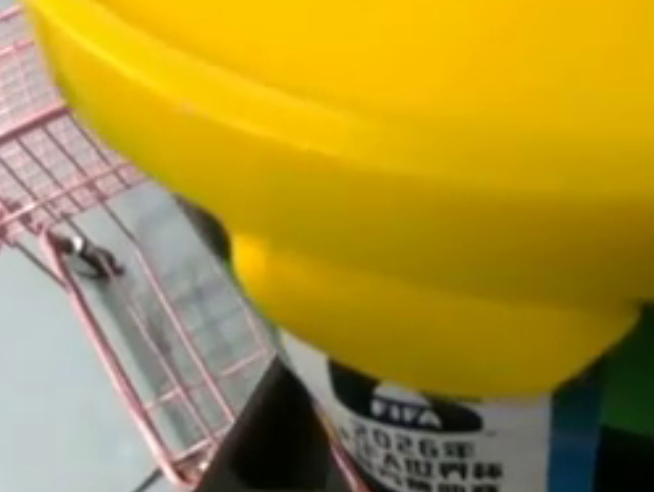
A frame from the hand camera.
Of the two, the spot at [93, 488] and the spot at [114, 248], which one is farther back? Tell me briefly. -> The spot at [114, 248] is further away.
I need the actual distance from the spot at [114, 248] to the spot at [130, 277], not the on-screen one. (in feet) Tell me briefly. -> roughly 0.2 feet
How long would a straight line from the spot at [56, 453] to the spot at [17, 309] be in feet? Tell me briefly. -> 0.9 feet or so.
